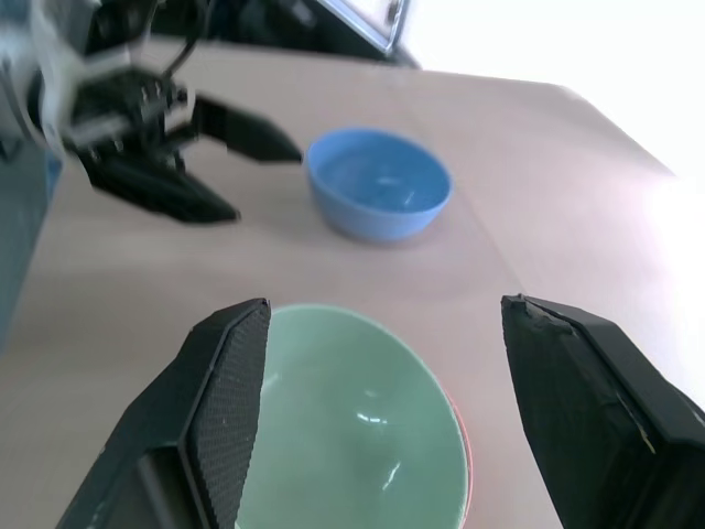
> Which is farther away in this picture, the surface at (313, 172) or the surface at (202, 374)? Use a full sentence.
Ranking the surface at (313, 172) and the surface at (202, 374) by depth, the farther comes out as the surface at (313, 172).
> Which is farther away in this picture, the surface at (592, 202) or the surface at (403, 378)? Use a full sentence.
Ranking the surface at (592, 202) and the surface at (403, 378) by depth, the farther comes out as the surface at (592, 202).
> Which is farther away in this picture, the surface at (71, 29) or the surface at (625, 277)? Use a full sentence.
Ranking the surface at (71, 29) and the surface at (625, 277) by depth, the farther comes out as the surface at (625, 277).
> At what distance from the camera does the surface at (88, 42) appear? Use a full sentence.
In camera coordinates, the surface at (88, 42) has a depth of 20.8 cm.
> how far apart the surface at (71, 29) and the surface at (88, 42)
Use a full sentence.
The actual distance between the surface at (71, 29) and the surface at (88, 42) is close to 0.9 cm.
